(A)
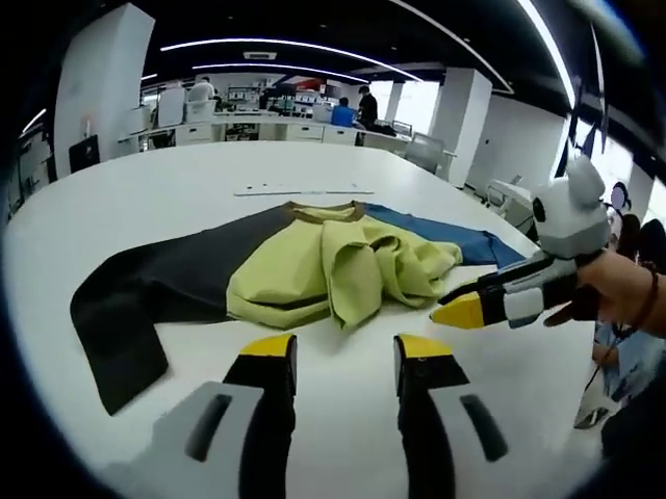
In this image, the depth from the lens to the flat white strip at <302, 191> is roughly 0.407 m.
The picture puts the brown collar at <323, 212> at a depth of 0.334 m.
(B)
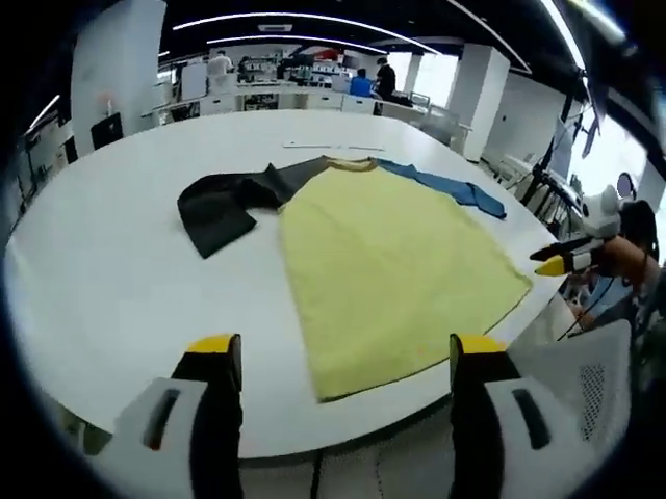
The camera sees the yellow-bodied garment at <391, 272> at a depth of 0.251 m.
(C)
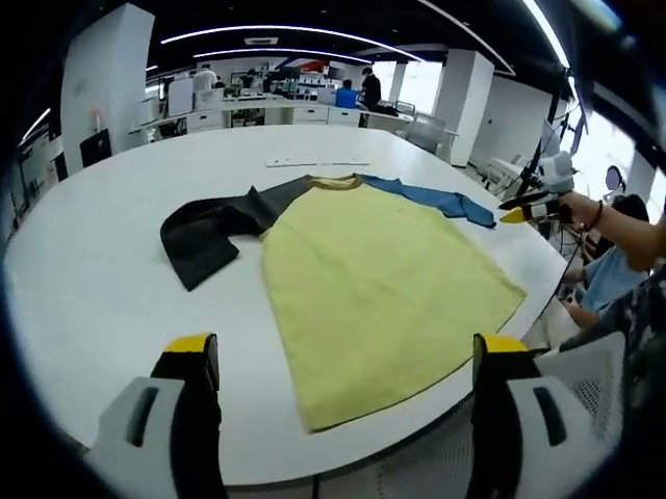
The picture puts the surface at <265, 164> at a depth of 0.505 m.
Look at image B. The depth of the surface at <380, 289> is 0.232 m.
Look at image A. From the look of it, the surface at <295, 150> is 0.710 m from the camera.
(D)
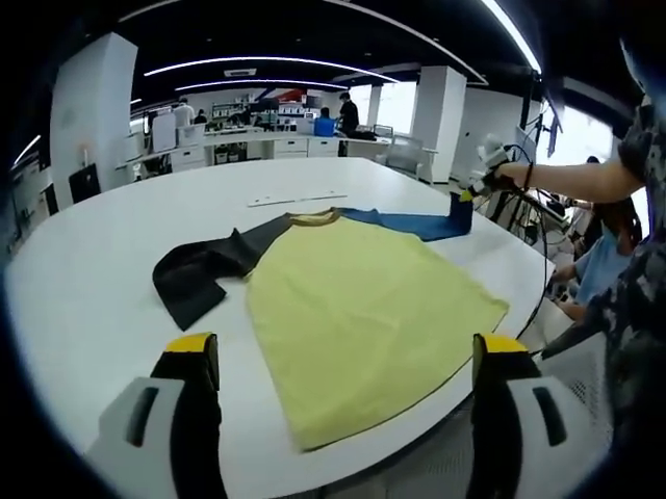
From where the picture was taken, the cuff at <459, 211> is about 0.509 m away.
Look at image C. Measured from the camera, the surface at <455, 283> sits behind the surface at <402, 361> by 0.093 m.
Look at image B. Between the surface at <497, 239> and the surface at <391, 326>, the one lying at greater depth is the surface at <497, 239>.
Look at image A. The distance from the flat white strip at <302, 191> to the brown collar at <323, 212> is 0.101 m.
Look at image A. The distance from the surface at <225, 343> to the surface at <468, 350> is 0.219 m.
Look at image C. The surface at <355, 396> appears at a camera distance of 0.156 m.
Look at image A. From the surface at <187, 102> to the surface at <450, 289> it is 2.348 m.
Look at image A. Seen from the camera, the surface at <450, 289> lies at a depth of 0.243 m.
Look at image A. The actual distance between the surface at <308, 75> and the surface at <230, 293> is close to 7.262 m.
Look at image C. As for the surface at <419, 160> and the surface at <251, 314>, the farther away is the surface at <419, 160>.
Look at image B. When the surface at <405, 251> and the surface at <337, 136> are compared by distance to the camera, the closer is the surface at <405, 251>.
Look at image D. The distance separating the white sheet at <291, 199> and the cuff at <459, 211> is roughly 0.450 m.
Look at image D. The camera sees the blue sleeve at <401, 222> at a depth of 0.522 m.
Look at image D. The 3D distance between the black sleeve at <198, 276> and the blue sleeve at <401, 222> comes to 0.446 m.
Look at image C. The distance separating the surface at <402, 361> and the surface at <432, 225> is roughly 0.275 m.
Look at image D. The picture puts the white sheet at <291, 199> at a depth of 0.583 m.
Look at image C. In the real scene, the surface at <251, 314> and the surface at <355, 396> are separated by 0.130 m, point to point.
